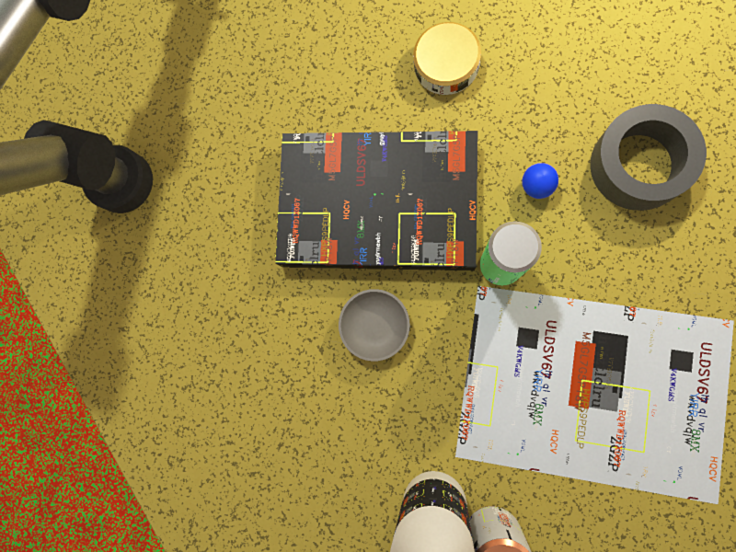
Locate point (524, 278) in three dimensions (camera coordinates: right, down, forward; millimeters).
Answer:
(194, 3, 697)

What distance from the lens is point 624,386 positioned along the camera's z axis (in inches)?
26.25

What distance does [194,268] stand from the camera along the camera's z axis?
754mm

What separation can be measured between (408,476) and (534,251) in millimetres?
317

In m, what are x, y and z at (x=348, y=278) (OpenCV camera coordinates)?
(-0.025, 0.003, 0.725)

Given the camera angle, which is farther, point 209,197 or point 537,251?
point 209,197

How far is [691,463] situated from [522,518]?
203mm

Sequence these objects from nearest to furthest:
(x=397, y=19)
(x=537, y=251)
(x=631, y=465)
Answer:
(x=537, y=251), (x=631, y=465), (x=397, y=19)

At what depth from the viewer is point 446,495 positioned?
1.912 ft

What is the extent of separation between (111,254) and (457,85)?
513mm

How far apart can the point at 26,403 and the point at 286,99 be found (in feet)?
3.746

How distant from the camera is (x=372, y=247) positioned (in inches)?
27.22

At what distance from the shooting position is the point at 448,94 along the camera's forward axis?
73.2cm

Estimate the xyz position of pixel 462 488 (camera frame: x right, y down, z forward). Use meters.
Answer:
(0.113, 0.255, 0.676)

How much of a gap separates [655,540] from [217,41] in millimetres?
842

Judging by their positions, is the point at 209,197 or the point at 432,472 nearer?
the point at 432,472

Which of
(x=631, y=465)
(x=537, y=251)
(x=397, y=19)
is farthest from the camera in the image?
(x=397, y=19)

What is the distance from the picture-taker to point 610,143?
656 millimetres

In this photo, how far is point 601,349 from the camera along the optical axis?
2.215ft

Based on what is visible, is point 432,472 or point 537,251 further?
point 432,472

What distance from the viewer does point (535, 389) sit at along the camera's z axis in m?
0.679

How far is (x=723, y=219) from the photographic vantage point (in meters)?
0.675

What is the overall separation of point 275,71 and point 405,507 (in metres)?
0.578
